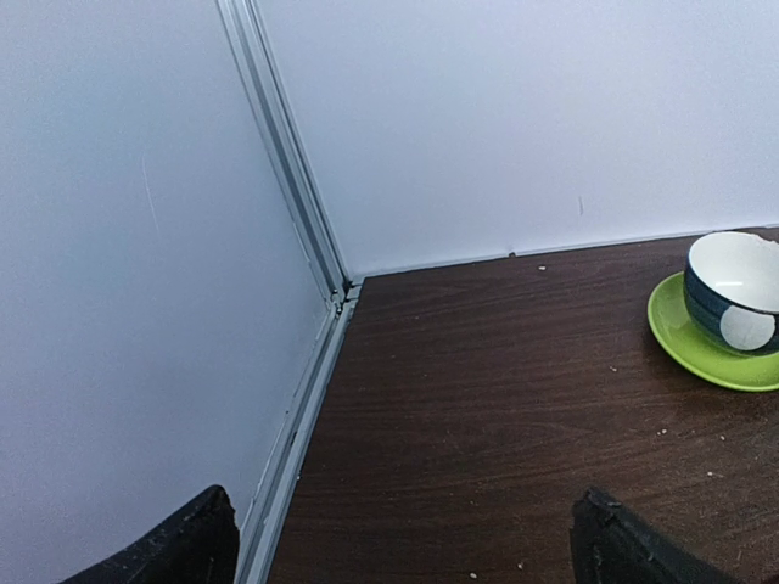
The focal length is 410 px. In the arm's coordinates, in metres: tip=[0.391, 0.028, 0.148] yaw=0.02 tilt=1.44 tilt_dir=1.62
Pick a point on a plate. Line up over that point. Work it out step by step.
Plate: pixel (728, 370)
Where the gripper would land: below the image
Error right in the image: about 0.216 m
Error up in the image: about 0.121 m
Image right, in the arm's axes = (cos(yaw), sin(yaw)) = (cos(0.02), sin(0.02)) = (1.000, 0.020)
Image up, in the arm's axes = (-sin(yaw), cos(yaw)) = (-0.020, 1.000)
Move = error right * image right + error up * image up = 0.216 * (1.000, 0.020) + 0.121 * (-0.020, 1.000) = (0.214, 0.125) m
New position = tip + move = (0.391, 0.028) + (0.214, 0.125) = (0.605, 0.153) m
Distance to move = sqrt(0.214^2 + 0.125^2) = 0.248 m
Lined up to begin with (within 0.02 m)? 0.248 >= 0.02, so no
